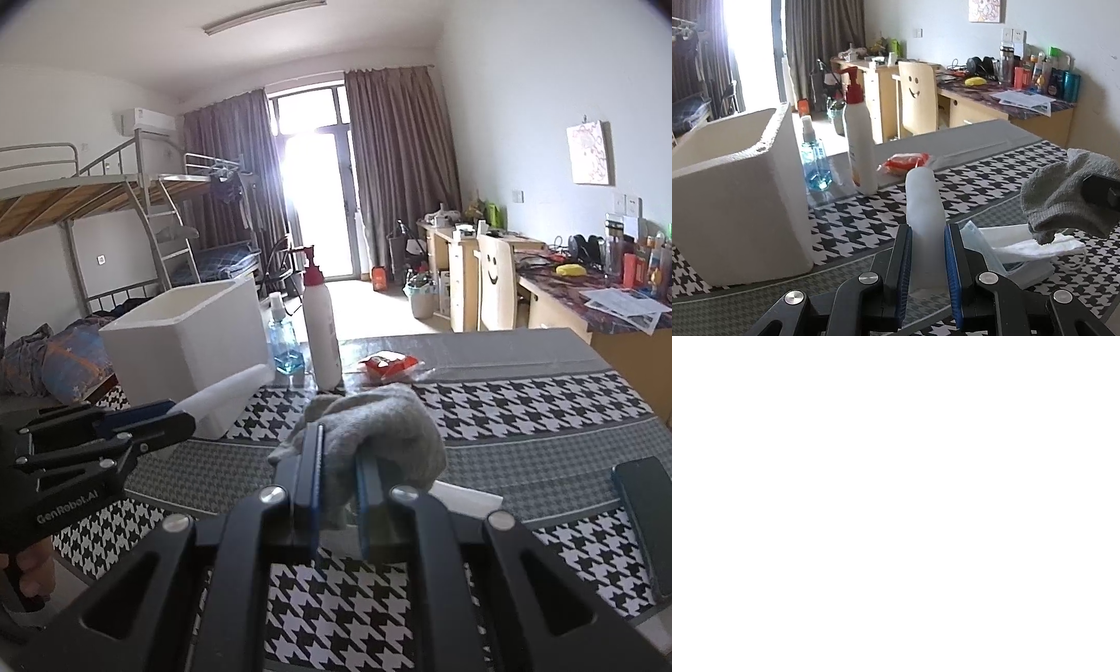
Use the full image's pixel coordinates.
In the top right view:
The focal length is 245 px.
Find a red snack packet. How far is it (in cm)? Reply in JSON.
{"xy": [905, 161], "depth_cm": 43.2}
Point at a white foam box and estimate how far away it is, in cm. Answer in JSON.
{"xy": [731, 186], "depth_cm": 16.0}
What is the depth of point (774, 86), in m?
2.989
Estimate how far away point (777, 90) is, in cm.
304.6
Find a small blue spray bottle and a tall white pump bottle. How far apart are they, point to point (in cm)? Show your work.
Small blue spray bottle: pixel (813, 157), depth: about 36.2 cm
Tall white pump bottle: pixel (859, 141), depth: about 34.0 cm
Gap across the image: about 8.7 cm
Depth gap = 36.2 - 34.0 = 2.2 cm
Straight-line distance = sqrt(gap across the image^2 + depth gap^2) = sqrt(8.7^2 + 2.2^2) = 9.0 cm
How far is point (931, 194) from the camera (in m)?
0.150
